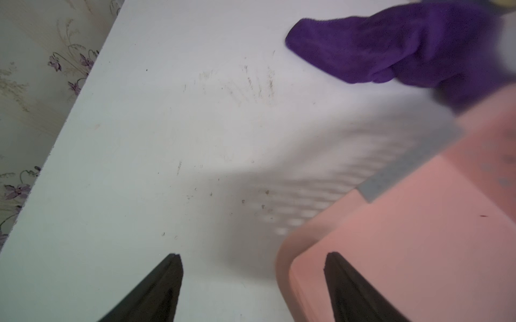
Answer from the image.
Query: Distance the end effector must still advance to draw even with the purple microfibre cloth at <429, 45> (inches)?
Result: About 7.0 inches.
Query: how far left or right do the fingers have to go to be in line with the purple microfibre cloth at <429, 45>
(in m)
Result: Right by 0.201 metres.
